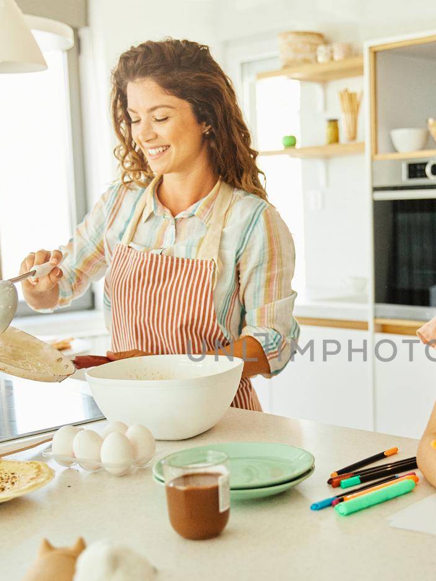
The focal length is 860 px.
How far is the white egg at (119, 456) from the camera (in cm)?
123.8
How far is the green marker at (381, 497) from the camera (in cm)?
111.6
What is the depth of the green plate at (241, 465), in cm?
121.0
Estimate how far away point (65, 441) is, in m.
1.303
